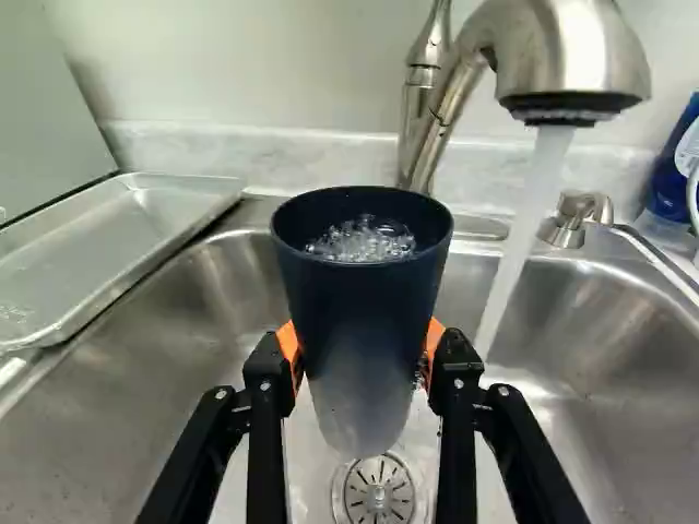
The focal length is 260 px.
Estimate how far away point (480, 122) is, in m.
0.364
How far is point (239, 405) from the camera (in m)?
0.119
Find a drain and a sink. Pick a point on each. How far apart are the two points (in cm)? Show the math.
Drain: pixel (377, 492), depth: about 28.8 cm
Sink: pixel (611, 360), depth: about 28.8 cm
Gap across the image: about 30.0 cm
Depth gap = 28.8 - 28.8 = 0.0 cm
Distance = sqrt(gap across the image^2 + depth gap^2) = sqrt(30.0^2 + 0.0^2) = 30.0 cm
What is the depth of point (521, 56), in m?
0.098
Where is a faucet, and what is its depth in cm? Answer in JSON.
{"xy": [568, 48], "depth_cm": 8.6}
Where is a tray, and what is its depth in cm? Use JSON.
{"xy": [119, 246], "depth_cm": 37.1}
